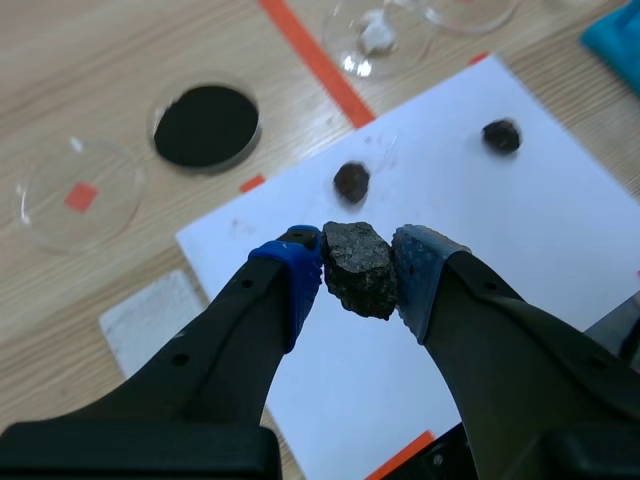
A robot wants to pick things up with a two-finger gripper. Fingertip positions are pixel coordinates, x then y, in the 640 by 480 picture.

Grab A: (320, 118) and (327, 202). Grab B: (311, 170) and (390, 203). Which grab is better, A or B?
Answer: B

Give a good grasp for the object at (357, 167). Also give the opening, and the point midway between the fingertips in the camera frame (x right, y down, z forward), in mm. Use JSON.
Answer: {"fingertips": [[319, 182], [383, 188]], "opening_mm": 47, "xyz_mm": [20, -45, 286]}

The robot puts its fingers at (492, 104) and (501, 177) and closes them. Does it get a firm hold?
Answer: Yes

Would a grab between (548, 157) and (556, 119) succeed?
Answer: No

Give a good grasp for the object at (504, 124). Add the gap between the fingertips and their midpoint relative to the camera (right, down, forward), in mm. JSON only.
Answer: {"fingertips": [[464, 139], [532, 142]], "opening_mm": 51, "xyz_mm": [132, -80, 295]}

